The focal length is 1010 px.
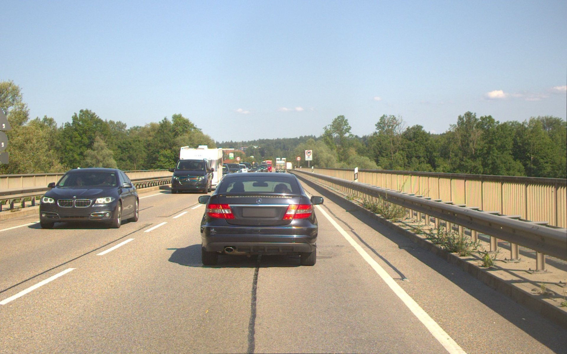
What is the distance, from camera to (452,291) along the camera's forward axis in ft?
41.0

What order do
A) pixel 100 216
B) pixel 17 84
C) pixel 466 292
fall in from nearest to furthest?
pixel 466 292 → pixel 100 216 → pixel 17 84

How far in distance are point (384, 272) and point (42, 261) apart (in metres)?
5.73

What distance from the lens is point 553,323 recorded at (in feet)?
31.4

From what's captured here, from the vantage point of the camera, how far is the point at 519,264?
13.6m

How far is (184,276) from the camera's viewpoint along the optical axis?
14295 millimetres

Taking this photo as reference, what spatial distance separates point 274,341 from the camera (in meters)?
8.93

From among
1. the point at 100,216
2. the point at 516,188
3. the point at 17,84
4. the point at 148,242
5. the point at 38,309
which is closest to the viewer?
the point at 38,309

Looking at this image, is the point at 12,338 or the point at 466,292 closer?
the point at 12,338

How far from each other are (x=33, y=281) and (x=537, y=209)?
8.43 meters

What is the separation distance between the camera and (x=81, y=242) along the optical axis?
20716 millimetres

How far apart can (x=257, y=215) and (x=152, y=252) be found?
4989 mm

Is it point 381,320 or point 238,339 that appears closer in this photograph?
point 238,339

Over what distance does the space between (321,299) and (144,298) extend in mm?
2073

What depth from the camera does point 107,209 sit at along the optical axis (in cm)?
2364

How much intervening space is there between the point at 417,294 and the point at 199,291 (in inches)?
106

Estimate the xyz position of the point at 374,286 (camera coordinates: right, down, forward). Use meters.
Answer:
(1.19, 1.44, 13.02)

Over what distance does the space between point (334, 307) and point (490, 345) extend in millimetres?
2658

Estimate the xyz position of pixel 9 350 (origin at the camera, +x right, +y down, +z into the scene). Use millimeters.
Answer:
(-2327, 1508, 8663)

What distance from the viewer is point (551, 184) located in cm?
1601

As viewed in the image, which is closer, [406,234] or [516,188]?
[516,188]

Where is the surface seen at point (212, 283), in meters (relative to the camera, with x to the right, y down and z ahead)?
(-0.91, 1.45, 13.40)

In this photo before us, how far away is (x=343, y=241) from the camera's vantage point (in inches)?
814
